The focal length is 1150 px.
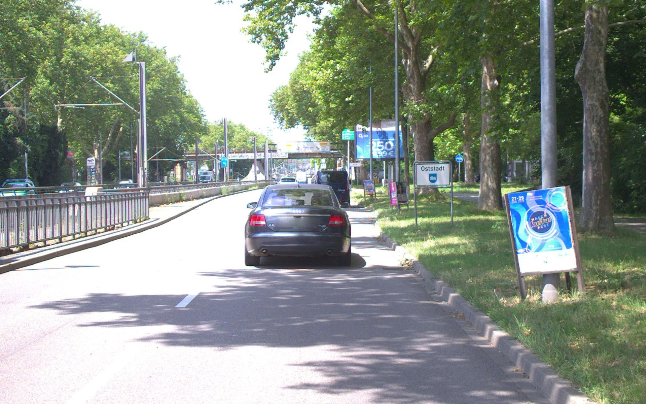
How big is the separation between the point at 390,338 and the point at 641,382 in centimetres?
360

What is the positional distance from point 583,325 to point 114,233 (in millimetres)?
18109

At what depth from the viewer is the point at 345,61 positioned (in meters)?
70.3

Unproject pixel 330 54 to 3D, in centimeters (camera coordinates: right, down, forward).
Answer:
(59, -909, 7366)

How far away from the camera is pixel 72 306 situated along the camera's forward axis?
13.0 metres

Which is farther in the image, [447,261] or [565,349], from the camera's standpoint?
[447,261]

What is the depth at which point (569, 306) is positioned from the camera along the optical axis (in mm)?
11125

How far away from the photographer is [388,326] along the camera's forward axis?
1141 centimetres

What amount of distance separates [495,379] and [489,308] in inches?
144

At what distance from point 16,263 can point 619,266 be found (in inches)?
362

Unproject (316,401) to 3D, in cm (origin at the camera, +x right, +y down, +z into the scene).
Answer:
(-3, 134, 763)

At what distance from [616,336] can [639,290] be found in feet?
11.0

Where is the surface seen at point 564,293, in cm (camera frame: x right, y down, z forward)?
(255, 99, 1206)

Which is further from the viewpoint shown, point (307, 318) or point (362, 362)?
point (307, 318)

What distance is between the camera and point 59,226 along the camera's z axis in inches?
928

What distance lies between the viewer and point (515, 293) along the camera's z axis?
13122 mm

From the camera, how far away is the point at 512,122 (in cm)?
3118

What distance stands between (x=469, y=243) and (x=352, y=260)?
2.70m

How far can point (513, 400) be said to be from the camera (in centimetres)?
777

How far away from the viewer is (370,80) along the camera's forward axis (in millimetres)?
71572

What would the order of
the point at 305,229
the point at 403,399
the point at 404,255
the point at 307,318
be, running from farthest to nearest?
the point at 404,255, the point at 305,229, the point at 307,318, the point at 403,399

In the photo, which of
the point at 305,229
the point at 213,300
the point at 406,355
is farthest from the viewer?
the point at 305,229

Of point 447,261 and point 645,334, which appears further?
point 447,261
